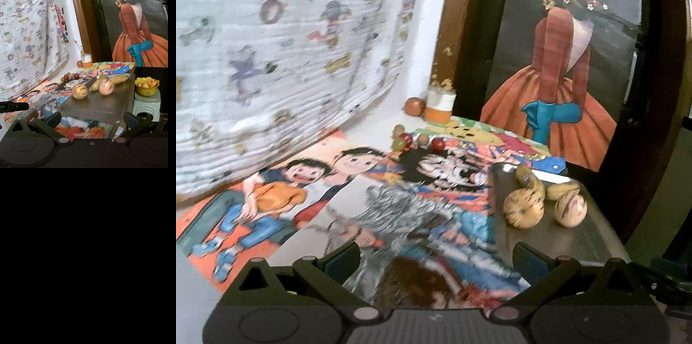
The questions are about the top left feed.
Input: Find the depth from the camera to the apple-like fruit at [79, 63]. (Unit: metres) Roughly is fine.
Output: 0.80 m
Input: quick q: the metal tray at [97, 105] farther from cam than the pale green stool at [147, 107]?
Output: No
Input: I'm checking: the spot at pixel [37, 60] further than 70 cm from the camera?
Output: No
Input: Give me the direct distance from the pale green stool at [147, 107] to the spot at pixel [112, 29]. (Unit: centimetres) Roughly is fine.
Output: 76 cm
